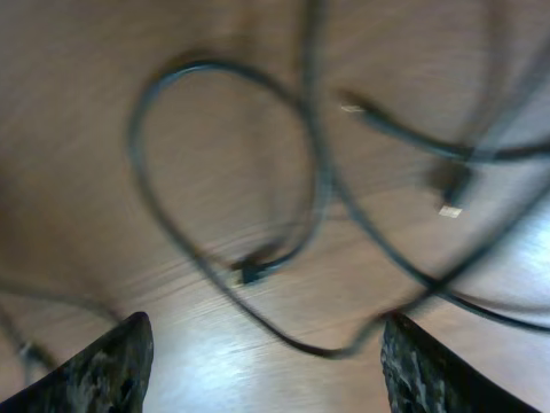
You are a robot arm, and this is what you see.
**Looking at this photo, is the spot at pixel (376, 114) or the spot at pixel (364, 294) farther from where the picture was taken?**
spot at pixel (364, 294)

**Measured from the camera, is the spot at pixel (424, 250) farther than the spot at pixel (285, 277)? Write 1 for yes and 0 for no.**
0

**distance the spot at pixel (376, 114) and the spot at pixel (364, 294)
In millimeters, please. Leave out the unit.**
125

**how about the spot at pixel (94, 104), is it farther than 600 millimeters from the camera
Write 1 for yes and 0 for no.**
0

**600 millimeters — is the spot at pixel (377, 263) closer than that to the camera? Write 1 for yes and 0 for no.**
1

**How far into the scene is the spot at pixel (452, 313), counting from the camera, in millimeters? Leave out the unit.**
253

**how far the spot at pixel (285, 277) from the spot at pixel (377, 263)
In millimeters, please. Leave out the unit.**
67

